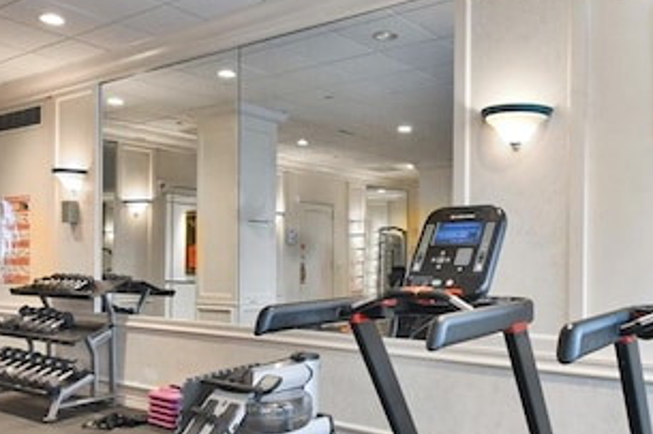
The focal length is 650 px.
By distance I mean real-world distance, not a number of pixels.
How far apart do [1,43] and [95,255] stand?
210 centimetres

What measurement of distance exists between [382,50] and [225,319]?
8.54ft

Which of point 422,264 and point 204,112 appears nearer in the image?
point 422,264

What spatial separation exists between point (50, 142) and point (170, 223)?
1824 millimetres

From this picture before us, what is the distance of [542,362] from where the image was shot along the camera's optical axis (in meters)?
3.60

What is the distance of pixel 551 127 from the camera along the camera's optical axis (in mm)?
3715

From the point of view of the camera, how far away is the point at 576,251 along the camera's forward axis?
3527 millimetres

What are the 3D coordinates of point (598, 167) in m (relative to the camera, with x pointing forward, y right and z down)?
(3.52, 1.50, -0.27)

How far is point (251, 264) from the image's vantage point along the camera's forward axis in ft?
19.1

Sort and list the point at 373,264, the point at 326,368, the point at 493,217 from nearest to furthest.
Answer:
the point at 493,217 → the point at 326,368 → the point at 373,264

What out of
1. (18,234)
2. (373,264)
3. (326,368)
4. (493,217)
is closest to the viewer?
(493,217)

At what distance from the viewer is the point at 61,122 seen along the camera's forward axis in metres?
7.06

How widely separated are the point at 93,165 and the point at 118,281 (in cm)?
121

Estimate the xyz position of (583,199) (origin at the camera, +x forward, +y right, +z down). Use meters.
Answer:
(3.53, 1.43, -0.09)

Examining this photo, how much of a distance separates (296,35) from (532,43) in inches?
81.6

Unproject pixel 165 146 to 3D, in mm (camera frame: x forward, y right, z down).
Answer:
(6551, -1557, -679)

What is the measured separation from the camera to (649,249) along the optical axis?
3.31m

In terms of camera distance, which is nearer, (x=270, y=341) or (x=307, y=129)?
(x=270, y=341)

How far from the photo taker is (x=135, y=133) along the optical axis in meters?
6.74

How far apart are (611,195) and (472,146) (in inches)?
36.7

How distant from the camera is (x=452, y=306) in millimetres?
2695

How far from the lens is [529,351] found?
285 centimetres

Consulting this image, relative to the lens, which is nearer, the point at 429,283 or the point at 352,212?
the point at 429,283
